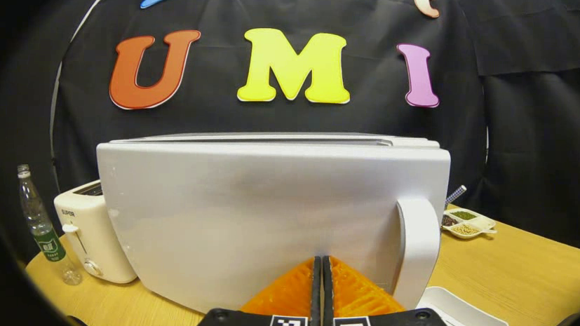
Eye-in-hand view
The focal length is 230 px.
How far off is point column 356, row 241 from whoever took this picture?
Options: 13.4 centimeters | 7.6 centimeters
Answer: 13.4 centimeters
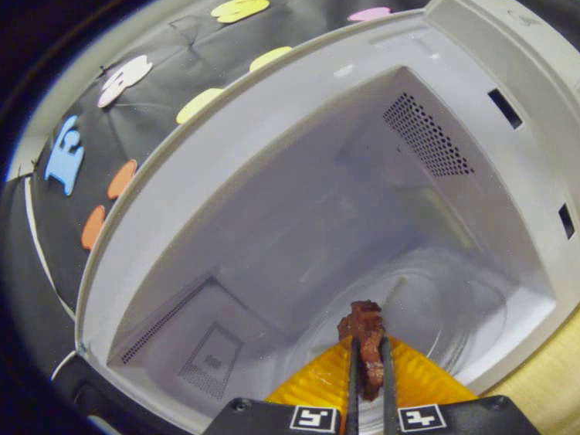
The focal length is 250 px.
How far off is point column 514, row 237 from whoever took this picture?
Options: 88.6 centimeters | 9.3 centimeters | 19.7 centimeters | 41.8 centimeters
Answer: 9.3 centimeters
